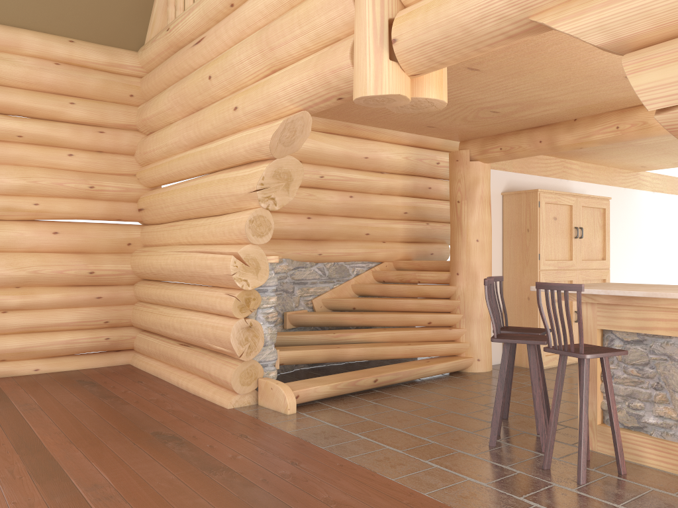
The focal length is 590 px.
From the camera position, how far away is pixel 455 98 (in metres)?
5.69

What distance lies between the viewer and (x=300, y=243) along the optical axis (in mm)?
7779

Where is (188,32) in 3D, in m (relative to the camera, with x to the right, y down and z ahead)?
(-1.78, -2.62, 6.94)

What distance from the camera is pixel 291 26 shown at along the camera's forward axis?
4.93m

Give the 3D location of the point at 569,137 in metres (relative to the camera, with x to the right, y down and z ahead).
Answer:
(2.57, -1.29, 6.54)

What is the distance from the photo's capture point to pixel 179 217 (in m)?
7.32

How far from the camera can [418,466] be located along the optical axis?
4.19 metres

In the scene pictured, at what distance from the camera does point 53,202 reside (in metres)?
7.66

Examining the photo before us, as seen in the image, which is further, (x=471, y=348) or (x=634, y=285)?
(x=471, y=348)

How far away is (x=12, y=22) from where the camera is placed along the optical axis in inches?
289

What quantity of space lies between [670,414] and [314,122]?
538 centimetres

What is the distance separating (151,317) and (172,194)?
1.66 m

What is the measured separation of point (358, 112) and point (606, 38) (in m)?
3.64

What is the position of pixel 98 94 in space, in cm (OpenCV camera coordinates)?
(-324, -215, 793)

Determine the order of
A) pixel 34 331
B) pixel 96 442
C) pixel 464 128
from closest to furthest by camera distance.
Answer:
1. pixel 96 442
2. pixel 464 128
3. pixel 34 331

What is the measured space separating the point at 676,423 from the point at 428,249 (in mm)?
5189

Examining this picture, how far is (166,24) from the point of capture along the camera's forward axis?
26.5ft

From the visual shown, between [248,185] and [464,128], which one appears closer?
[248,185]

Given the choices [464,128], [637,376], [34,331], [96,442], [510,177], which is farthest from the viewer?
[510,177]

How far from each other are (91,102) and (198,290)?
3260 mm

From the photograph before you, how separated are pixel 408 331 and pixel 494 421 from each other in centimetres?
284

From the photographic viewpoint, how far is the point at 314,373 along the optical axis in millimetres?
7554

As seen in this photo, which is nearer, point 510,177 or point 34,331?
point 34,331
